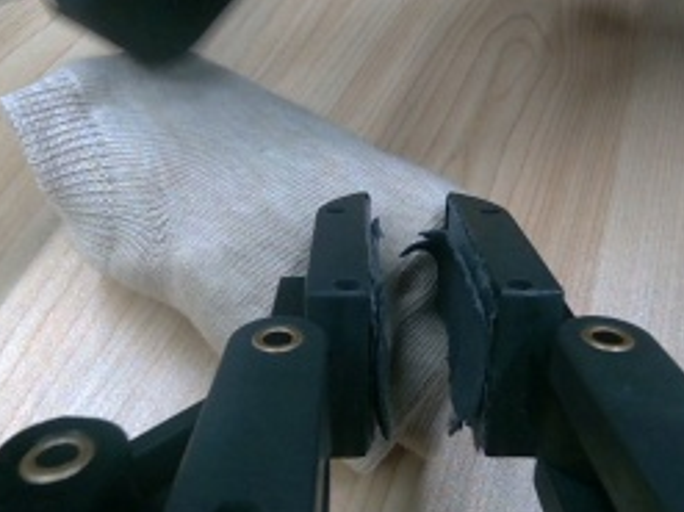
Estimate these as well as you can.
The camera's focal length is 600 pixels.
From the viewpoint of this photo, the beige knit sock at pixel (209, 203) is 10.3 centimeters away.
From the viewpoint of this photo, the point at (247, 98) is 11.5 centimeters away.
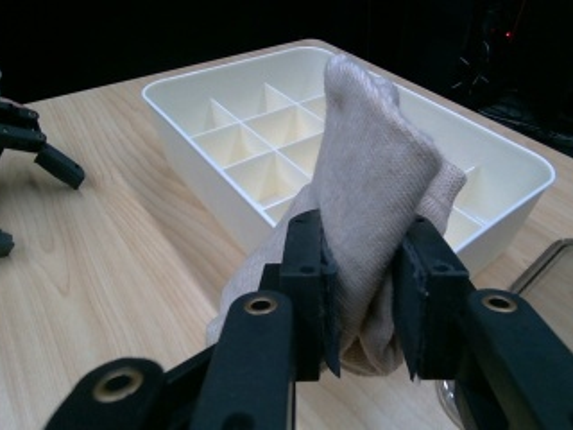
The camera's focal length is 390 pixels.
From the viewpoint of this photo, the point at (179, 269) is 29.8 centimeters away.
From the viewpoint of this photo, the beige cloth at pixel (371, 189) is 8.6 centimeters away.
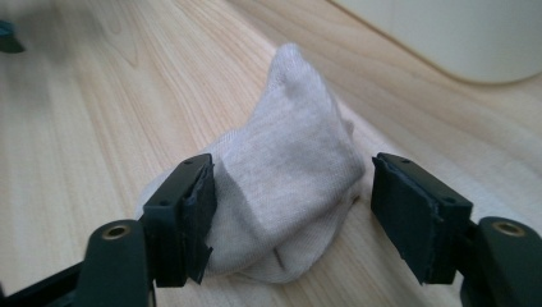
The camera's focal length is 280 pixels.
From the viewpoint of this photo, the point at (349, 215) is 10.2 centimeters away.
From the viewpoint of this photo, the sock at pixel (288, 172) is 8.5 centimeters away.
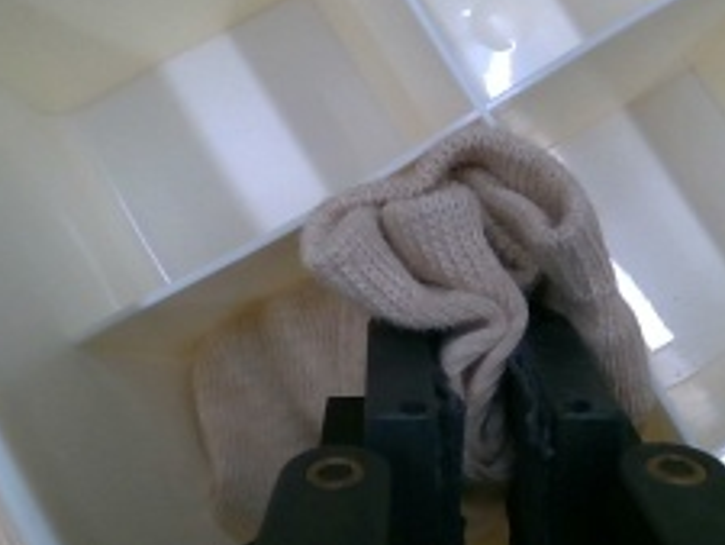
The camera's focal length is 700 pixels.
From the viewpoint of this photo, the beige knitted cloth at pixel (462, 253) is 8.4 centimeters away.
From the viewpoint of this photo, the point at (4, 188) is 10.5 centimeters away.
